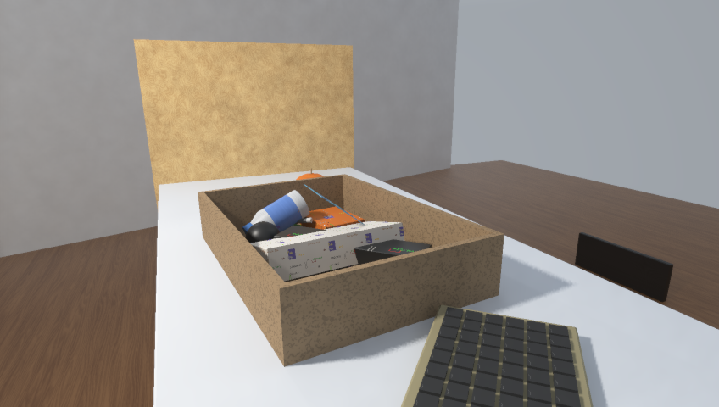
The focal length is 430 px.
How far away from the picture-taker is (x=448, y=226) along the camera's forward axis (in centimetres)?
54.7

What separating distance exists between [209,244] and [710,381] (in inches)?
23.53

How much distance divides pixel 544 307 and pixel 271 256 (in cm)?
30.4

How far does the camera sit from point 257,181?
3.538 feet

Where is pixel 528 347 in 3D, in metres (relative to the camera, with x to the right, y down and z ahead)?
(0.146, 0.124, 0.371)

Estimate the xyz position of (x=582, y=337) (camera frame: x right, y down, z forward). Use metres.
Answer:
(0.214, 0.129, 0.414)

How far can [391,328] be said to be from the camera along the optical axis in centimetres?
42.7

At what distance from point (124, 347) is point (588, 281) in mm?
2065

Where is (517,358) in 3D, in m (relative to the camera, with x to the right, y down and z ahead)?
(0.131, 0.128, 0.357)

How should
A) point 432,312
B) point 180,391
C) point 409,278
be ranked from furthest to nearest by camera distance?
point 432,312, point 409,278, point 180,391

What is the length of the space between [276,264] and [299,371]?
5.46 inches

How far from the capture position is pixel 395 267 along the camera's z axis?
41.1 cm

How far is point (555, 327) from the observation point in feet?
1.314

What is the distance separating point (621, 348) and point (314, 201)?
510mm

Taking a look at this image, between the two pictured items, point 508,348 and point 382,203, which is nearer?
point 508,348

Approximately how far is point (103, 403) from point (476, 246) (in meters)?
1.754

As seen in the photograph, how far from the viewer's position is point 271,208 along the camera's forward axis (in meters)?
0.652

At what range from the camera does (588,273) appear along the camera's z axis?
55.2 cm

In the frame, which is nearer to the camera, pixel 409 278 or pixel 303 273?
pixel 409 278

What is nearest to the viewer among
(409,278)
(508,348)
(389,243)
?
(508,348)

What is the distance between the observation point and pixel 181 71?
1017 millimetres

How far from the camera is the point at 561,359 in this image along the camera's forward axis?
35.6 cm
